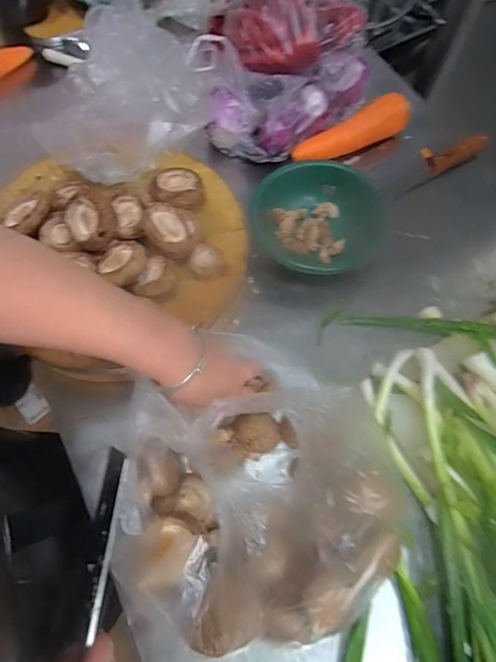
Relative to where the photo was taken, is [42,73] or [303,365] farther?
[42,73]

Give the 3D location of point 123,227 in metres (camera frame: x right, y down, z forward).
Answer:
(-0.157, -0.130, 0.498)

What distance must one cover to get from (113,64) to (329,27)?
332 mm

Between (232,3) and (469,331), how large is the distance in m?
0.645

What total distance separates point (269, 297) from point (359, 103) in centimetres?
39.6

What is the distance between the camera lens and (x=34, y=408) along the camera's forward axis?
4.131ft

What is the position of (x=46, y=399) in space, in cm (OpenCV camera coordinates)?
(-64.9, 22.1, 127.1)

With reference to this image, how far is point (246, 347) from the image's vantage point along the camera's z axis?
1.397 feet

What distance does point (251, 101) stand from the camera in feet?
2.027

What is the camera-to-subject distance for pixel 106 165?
556 millimetres

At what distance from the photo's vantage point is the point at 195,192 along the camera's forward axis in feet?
1.793

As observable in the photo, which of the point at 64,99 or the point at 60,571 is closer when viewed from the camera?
the point at 60,571

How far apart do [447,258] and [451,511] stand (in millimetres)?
512

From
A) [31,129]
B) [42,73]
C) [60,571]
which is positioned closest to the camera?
[60,571]

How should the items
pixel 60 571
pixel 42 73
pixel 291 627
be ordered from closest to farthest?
1. pixel 291 627
2. pixel 60 571
3. pixel 42 73

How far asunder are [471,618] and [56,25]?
1.147 meters

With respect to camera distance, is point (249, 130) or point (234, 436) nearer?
point (234, 436)

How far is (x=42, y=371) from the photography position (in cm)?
126.7

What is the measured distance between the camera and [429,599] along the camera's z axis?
437 millimetres

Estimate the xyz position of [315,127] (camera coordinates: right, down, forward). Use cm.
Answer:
(11.4, -34.1, 66.1)

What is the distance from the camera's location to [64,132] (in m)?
0.552

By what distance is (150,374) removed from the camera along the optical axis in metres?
0.321

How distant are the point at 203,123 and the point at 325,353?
1.156 feet
